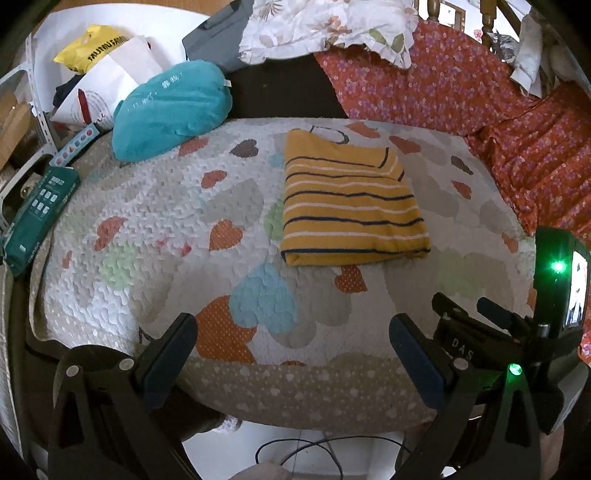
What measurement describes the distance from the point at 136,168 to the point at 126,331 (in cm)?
44.1

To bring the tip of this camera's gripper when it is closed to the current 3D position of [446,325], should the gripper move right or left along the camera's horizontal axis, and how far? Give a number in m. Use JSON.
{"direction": "right", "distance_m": 0.107}

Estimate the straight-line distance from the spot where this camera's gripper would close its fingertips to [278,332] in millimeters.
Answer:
133

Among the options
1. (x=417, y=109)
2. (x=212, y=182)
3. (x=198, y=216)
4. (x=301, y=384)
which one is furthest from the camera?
(x=417, y=109)

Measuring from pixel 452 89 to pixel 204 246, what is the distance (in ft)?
2.531

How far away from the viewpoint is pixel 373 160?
0.358 m

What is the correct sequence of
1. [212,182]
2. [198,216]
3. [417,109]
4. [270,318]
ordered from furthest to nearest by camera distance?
[417,109]
[212,182]
[198,216]
[270,318]

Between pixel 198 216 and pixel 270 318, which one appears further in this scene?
pixel 198 216

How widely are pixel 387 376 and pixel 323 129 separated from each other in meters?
0.555

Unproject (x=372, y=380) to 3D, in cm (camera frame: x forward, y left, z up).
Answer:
(21.0, -8.7, -14.6)

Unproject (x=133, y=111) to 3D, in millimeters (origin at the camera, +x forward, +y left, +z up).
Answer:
(413, 433, 368)

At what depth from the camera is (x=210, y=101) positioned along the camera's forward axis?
0.479 m

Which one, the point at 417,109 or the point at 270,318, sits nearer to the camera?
the point at 270,318

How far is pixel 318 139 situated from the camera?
39.1cm

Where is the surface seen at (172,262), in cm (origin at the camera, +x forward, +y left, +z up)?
(30.3, 18.0, -2.1)

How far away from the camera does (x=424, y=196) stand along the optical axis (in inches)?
15.16

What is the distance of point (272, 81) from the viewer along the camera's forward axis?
21.08 inches

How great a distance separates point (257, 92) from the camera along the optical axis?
56.2 cm

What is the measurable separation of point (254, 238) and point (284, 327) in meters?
0.138

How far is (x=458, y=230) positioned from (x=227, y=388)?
438 mm

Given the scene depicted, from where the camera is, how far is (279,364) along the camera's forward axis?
0.741 feet

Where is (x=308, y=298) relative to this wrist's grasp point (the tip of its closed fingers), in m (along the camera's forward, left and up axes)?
(0.137, -0.017, -0.026)

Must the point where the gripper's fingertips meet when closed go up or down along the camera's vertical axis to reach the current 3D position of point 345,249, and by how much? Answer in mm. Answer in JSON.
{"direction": "up", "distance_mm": 33}

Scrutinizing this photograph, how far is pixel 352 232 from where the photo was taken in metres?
0.266

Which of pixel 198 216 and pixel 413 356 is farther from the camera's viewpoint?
pixel 198 216

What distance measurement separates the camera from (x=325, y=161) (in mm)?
337

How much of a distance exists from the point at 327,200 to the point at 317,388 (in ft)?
0.746
